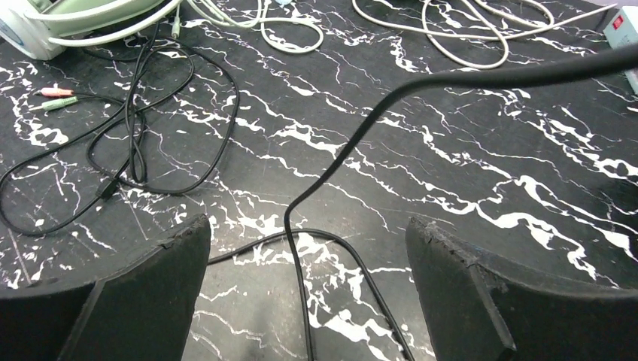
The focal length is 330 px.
Find out if the surface at (65,165) is farther than 20 centimeters from the camera
Reply YES or NO.
Answer:
YES
How far away does the surface at (377,342) sit from the point where this was shot, in centimeters?
Answer:
22.9 centimeters
Which is the more distant of the surface at (277,327) and the surface at (165,111)?
Answer:
The surface at (165,111)
is the surface at (258,154) behind the surface at (472,269) depth-wise
Reply YES or NO.
Answer:
YES
What's the range from the camera to the surface at (68,262), in centimeters?
Answer:
26.0 centimeters
Judging from the image, how far is the surface at (68,262) from the surface at (277,327), in centimeters?
Answer:
17.8 centimeters
